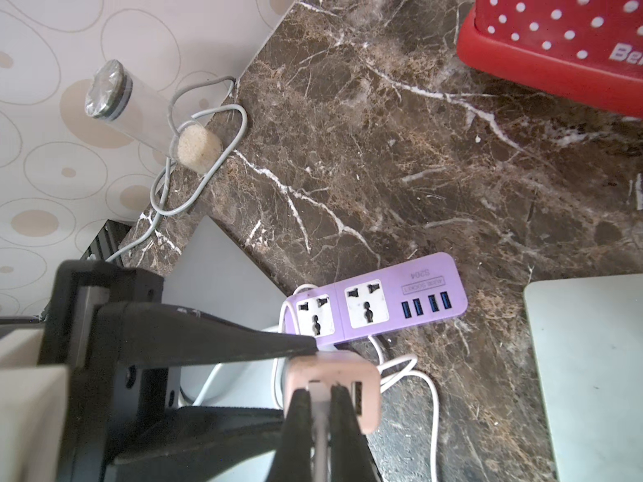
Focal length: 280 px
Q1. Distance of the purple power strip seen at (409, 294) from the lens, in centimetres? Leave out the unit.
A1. 23.1

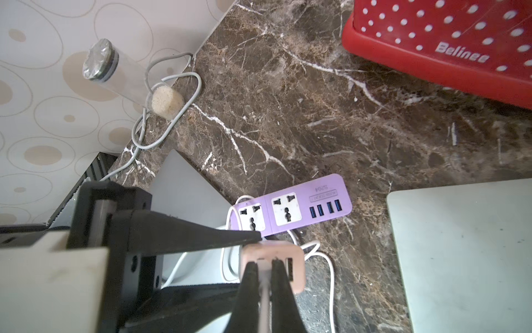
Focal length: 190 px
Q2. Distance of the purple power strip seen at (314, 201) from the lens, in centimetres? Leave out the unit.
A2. 23.4

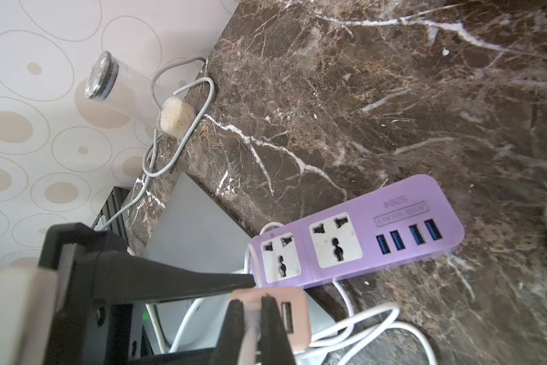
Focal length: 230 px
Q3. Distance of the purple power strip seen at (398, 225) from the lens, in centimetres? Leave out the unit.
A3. 16.3

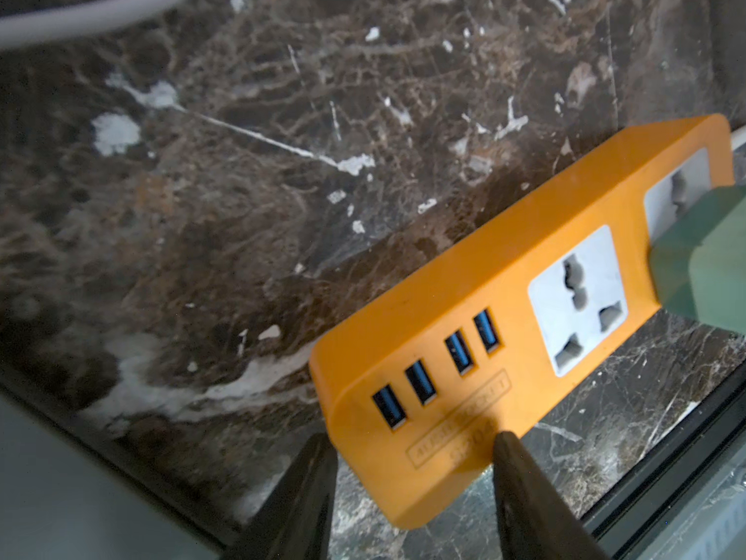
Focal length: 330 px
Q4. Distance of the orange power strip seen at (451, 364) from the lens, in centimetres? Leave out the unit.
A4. 8.5

